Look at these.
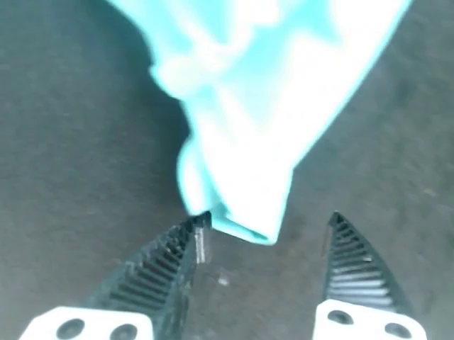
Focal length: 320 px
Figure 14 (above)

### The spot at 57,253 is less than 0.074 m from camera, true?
Nope

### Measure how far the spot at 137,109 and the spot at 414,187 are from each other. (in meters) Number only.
0.125

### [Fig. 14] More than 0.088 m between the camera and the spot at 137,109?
Yep

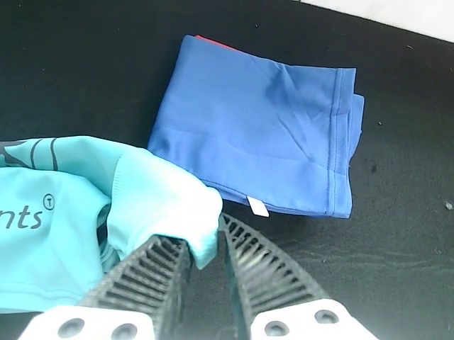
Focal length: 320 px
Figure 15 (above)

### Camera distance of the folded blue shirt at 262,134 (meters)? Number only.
0.297

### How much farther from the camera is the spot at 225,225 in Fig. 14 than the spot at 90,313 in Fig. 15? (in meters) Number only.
0.049

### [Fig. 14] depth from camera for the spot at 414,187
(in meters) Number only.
0.142

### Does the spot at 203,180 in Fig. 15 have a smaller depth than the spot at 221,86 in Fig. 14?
Nope

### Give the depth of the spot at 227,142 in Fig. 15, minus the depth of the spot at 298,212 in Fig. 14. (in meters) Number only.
0.137

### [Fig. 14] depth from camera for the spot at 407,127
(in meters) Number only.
0.136

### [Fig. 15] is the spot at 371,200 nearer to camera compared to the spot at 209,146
Nope

